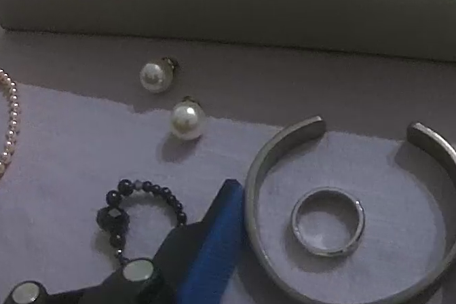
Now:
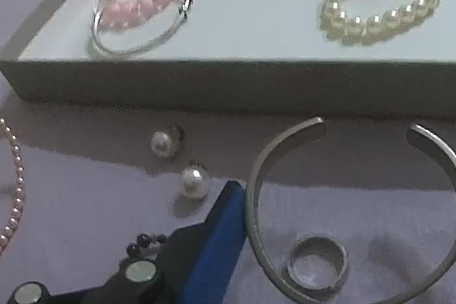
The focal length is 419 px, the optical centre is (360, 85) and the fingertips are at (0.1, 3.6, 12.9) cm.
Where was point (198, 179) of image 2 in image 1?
[192, 117]
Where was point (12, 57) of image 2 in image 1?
out of view
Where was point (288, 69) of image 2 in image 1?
[299, 0]
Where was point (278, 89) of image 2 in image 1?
[287, 22]
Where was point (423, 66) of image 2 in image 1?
[452, 3]
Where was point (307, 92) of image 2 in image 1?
[319, 27]
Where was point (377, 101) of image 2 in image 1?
[399, 42]
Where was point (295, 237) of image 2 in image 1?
[302, 191]
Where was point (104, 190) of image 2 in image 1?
[87, 128]
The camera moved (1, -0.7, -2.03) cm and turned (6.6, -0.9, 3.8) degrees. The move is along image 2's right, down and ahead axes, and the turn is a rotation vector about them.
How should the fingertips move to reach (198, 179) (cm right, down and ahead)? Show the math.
Same point in image 1: (192, 117)
Lens distortion: too large to triangulate
Estimated depth ≈ 15.2 cm
Right of the camera ≈ -6.3 cm
Down from the camera ≈ 3.7 cm
From the fingertips = (right, down, depth) − fingertips = (-6.3, 3.7, 15.2) − (0.1, 3.6, 12.9) = (-6.4, 0.1, 2.3) cm
Is that point where the fingertips would close? no
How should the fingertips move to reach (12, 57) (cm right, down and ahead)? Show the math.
Same point in image 1: out of view, so can't triangulate
Estimated depth ≈ 19.4 cm
Right of the camera ≈ -21.8 cm
Down from the camera ≈ -1.8 cm
From the fingertips = (right, down, depth) − fingertips = (-21.8, -1.8, 19.4) − (0.1, 3.6, 12.9) = (-21.9, -5.4, 6.5) cm
Is that point where the fingertips would close? no
